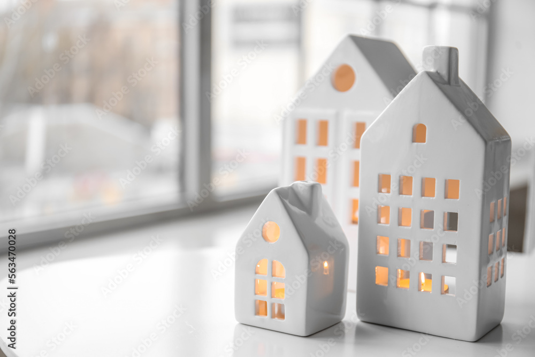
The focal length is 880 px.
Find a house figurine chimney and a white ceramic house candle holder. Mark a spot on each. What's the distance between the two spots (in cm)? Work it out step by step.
House figurine chimney: at (442, 62), depth ≈ 59.7 cm
White ceramic house candle holder: at (434, 209), depth ≈ 59.0 cm
Offset across the image ≈ 9.9 cm
Depth offset = 59.7 − 59.0 = 0.7 cm
Total distance = √(offset across the image² + depth offset²) = √(9.9² + 0.7²) = 9.9 cm
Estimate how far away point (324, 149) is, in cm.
68.0
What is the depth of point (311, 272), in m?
0.580
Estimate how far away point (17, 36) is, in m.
0.874
